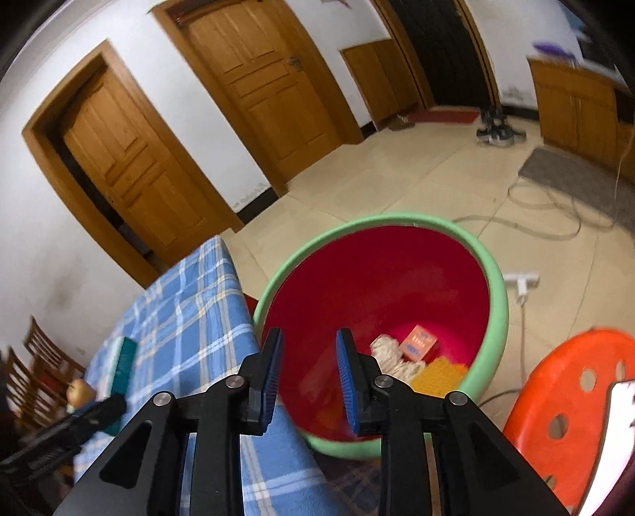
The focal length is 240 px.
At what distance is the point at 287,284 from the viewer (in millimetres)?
289

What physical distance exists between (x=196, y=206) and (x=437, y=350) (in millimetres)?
1998

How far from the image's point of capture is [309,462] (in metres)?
0.121

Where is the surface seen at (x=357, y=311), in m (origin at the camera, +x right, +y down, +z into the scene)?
(0.068, 0.060, 0.361)

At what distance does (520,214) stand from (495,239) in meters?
0.206

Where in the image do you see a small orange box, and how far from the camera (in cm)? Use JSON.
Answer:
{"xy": [421, 343], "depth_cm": 34.4}

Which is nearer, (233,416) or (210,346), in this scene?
(233,416)

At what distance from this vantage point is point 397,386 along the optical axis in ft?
0.236

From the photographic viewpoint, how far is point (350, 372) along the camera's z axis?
0.083m

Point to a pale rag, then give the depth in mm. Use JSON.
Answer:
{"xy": [391, 353], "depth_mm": 363}

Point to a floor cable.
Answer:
[579,223]

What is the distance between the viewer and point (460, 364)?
30.0 cm

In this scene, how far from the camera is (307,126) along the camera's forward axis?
6.312 feet

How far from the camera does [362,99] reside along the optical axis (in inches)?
70.85

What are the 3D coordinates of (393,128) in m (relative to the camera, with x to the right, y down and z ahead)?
(0.745, -1.307, 1.871)

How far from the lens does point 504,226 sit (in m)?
0.738

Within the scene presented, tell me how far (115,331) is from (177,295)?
0.864 feet

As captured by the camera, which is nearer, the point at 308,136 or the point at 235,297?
the point at 235,297

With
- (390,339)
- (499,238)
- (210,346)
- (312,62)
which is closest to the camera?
(210,346)

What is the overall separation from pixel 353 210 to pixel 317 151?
1115mm

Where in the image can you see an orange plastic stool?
[576,413]
